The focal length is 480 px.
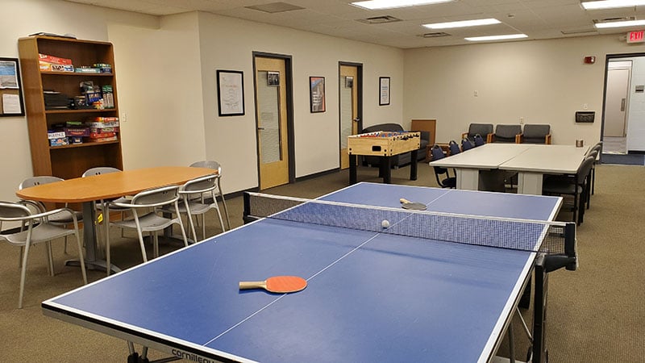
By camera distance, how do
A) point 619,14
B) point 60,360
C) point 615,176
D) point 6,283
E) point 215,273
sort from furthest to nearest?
point 615,176 → point 619,14 → point 6,283 → point 60,360 → point 215,273

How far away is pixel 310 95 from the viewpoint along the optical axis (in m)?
8.86

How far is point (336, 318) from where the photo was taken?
1576mm

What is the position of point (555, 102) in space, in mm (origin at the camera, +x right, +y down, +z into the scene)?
(5152, -1753, 10656)

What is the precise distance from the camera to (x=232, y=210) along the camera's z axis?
21.5ft

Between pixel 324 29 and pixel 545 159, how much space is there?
4.32 m

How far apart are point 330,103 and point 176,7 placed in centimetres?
388

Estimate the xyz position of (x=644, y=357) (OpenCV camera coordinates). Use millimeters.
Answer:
(1857, 1016, 2783)

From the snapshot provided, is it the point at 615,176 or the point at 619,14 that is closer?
the point at 619,14

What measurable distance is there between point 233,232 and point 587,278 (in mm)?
3063

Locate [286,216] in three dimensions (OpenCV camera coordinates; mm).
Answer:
(-218, 213, 2932)

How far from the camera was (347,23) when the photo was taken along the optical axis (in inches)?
309

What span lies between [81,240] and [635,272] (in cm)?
539

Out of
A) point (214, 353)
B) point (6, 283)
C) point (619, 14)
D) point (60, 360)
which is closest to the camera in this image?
point (214, 353)

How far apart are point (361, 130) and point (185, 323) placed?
30.3 feet

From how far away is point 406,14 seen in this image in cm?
711

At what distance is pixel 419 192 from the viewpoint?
3635 millimetres

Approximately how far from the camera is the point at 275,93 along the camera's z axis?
8172 mm

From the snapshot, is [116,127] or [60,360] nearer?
[60,360]

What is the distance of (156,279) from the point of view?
195cm

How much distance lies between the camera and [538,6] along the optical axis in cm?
667

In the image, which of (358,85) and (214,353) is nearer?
(214,353)

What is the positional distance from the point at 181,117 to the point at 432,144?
22.8 feet
